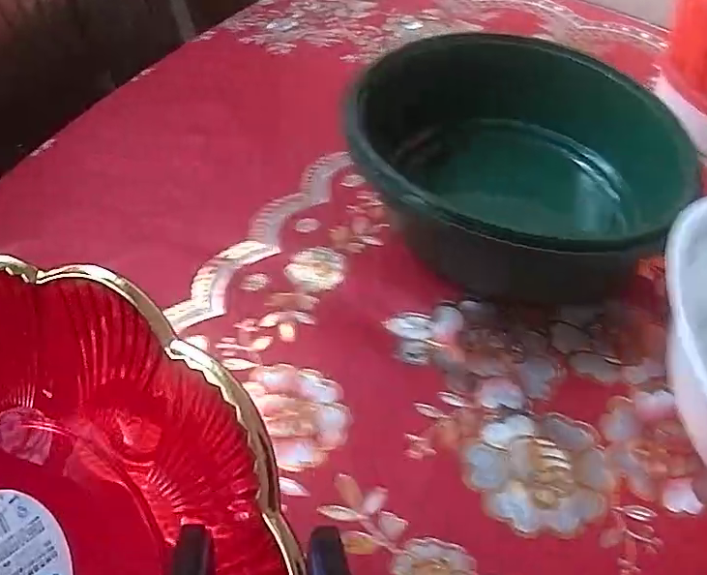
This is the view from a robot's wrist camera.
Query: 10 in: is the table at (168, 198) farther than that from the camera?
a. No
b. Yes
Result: b
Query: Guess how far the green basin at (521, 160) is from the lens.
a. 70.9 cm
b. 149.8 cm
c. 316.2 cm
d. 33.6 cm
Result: d
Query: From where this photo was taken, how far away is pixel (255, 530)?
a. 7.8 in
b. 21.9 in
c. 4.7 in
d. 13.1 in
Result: c
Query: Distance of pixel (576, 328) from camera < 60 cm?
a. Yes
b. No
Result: a
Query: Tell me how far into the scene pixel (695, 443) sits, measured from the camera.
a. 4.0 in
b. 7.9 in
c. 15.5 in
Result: b
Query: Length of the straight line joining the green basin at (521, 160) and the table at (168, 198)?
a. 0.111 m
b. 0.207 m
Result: b
